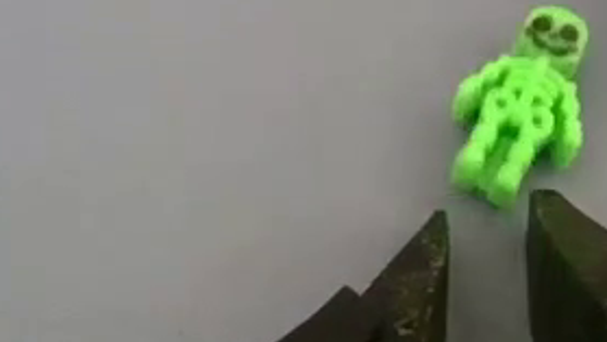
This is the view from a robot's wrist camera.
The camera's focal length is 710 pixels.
**Pixel (273, 201) is how far from the camera, in cm? Just the number.**
11.3

**depth of pixel (227, 336)
In cm, please. Just the number.**
10.5

**Measure pixel (444, 11) to pixel (268, 216), straight line. In cm, please. Just the number.**
5.0

**How far into the scene is pixel (444, 11), counting from the camera, in cm? Just the number.**
12.6

